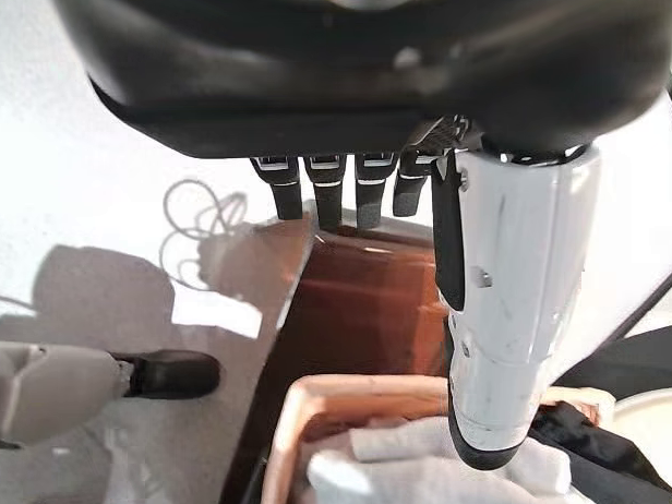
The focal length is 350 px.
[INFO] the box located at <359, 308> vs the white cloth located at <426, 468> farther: box
